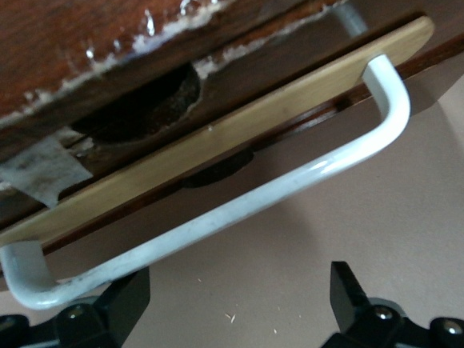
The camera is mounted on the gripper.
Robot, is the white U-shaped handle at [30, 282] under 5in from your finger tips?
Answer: Yes.
